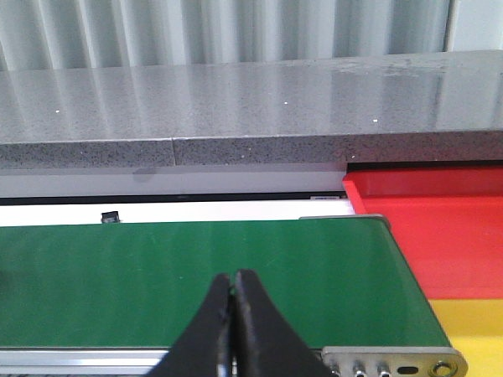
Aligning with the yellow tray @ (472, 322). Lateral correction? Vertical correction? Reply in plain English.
You'd go 18.3 cm right and 14.0 cm down.
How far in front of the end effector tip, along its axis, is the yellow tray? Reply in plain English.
17.2 cm in the pointing direction.
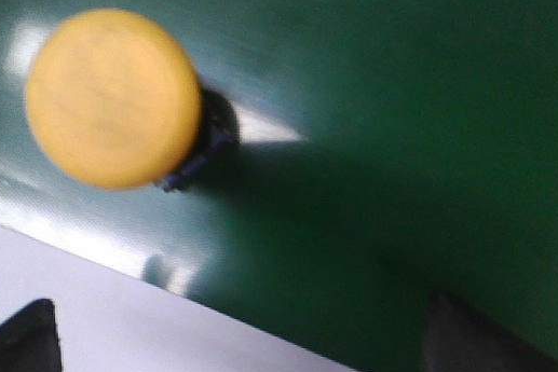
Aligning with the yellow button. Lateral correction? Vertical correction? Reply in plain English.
You'd go 3.0 cm left and 5.1 cm up.
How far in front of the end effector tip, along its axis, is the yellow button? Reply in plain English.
1.3 cm in the pointing direction.
